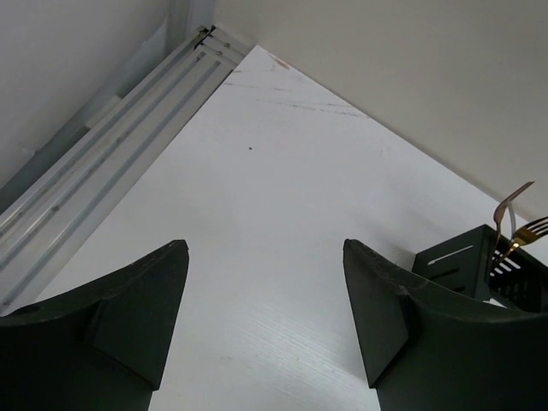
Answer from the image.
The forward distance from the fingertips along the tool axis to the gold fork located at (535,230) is 5.4 inches.
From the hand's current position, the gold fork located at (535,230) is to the right.
